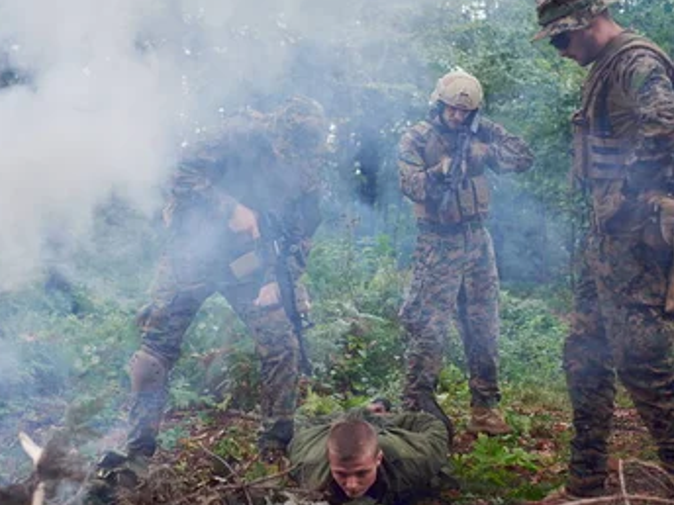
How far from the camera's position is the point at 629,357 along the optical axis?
3830 mm

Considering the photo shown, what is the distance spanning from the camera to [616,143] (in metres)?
4.03

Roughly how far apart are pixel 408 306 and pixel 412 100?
911 cm

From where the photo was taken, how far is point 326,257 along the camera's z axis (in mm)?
10239

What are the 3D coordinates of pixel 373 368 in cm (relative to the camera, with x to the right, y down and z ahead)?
(33, 107, 768)

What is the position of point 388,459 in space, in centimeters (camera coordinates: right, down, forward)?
(27, 107, 434)

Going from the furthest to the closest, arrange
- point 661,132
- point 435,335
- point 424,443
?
point 435,335 → point 424,443 → point 661,132

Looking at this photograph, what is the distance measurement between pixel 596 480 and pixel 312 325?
377 centimetres

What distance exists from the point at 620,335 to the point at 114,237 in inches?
254

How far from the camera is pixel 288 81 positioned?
32.4 feet

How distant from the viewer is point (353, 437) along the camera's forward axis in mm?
4096

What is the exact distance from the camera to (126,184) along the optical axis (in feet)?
16.4

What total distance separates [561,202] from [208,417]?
12.7 metres

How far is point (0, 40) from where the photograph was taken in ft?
18.3

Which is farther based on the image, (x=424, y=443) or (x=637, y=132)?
(x=424, y=443)

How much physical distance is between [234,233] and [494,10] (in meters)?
12.9

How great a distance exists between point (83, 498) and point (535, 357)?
271 inches

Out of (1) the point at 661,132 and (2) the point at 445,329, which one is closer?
(1) the point at 661,132

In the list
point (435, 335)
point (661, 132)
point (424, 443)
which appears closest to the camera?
point (661, 132)

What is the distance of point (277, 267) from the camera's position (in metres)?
5.03

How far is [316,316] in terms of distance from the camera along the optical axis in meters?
8.07

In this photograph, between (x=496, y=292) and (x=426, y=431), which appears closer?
(x=426, y=431)

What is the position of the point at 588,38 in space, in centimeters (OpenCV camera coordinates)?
(125, -107, 413)
